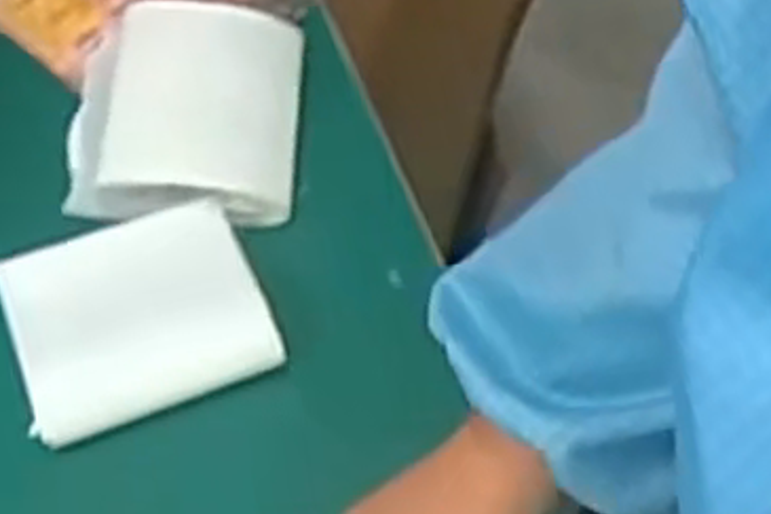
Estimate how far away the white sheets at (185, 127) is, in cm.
74.3
